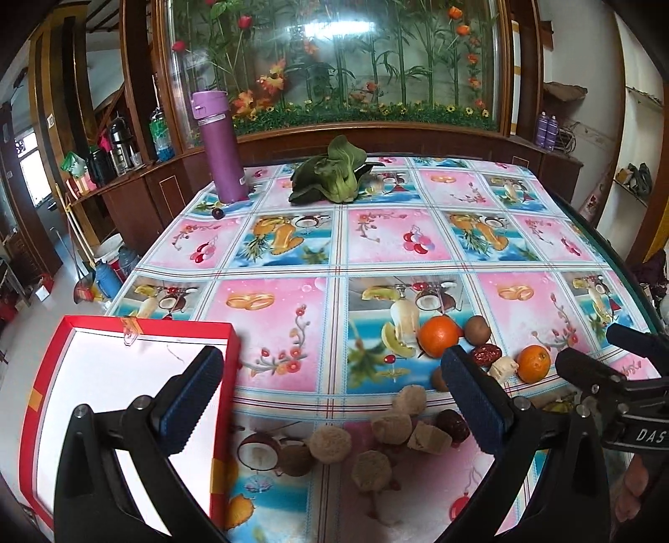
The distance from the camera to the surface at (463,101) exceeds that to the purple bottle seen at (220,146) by 625 millimeters.
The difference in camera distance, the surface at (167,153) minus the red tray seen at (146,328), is 859 millimeters.
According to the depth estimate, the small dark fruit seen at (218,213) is 395 millimeters from the camera.
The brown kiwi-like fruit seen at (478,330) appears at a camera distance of 185 millimeters.
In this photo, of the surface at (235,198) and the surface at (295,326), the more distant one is the surface at (235,198).
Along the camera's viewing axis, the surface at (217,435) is 130 millimeters out.
